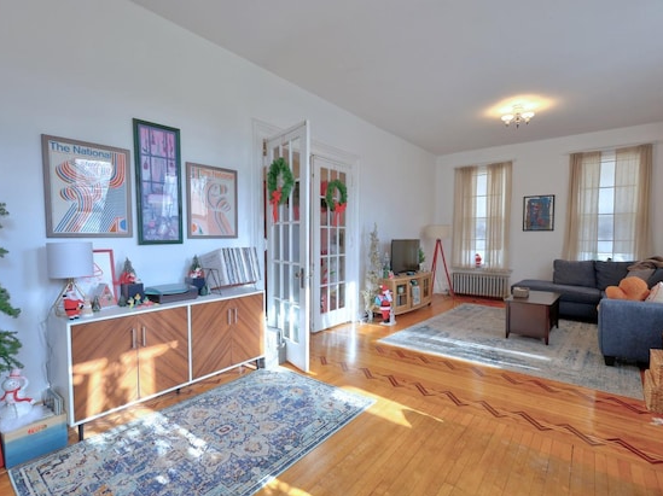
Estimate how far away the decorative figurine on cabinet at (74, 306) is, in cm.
213.7
